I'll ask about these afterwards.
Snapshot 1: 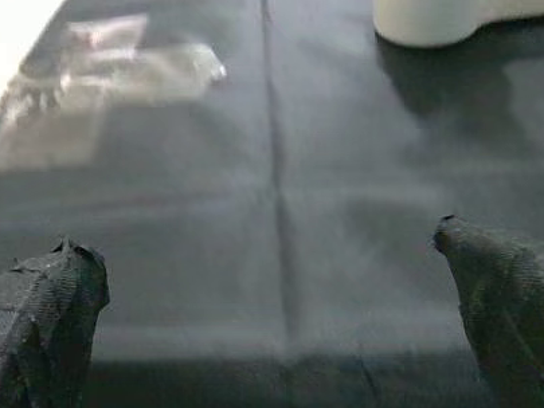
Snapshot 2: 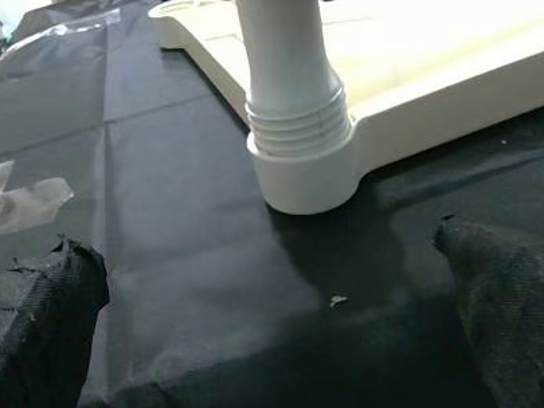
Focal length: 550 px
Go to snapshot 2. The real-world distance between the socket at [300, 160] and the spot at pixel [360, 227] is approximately 4.4 centimeters.
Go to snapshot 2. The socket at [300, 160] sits 26.7 centimeters from the camera.
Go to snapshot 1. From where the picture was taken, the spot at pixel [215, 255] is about 19.5 centimeters away.
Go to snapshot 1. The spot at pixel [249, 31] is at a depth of 32.2 centimeters.
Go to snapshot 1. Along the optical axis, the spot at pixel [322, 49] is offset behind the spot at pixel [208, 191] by 7.4 centimeters.
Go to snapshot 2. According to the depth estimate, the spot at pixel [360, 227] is 26.4 centimeters from the camera.
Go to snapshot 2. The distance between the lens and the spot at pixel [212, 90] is 45.0 centimeters.
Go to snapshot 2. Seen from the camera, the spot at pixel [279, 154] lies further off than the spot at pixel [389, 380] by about 5.5 centimeters.
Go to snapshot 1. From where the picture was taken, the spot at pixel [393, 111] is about 24.5 centimeters away.
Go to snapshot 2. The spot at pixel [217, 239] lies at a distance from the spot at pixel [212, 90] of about 20.8 centimeters.
